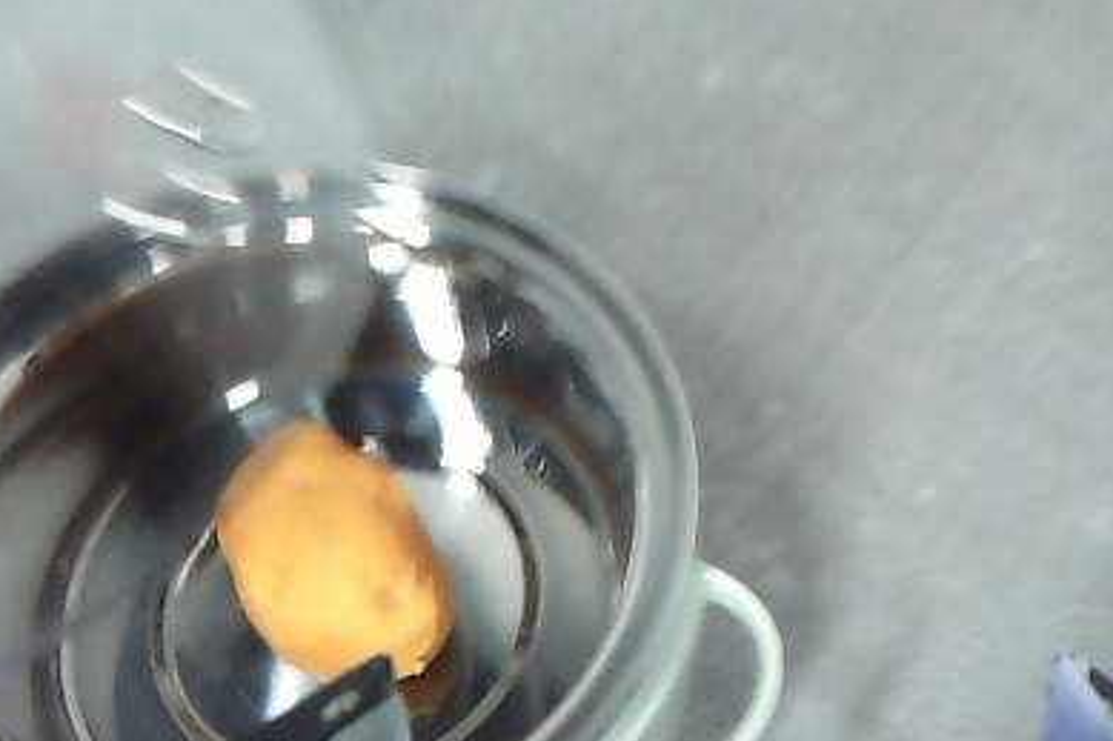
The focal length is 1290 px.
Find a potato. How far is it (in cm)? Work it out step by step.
Pixel: (339, 556)
Endpoints: (240, 603), (418, 517)
Span in pixels = sqrt((418 - 240)^2 + (603 - 517)^2) = 198 px
Physical span: about 5.9 cm
Distance from the camera = focal length * physical span / span in pixels = 1290 * 5.9 / 198 = 38.4 cm
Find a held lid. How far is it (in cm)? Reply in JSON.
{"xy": [81, 75], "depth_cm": 61.7}
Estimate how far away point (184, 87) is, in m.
0.618
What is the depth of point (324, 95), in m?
0.620
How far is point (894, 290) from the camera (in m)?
0.588
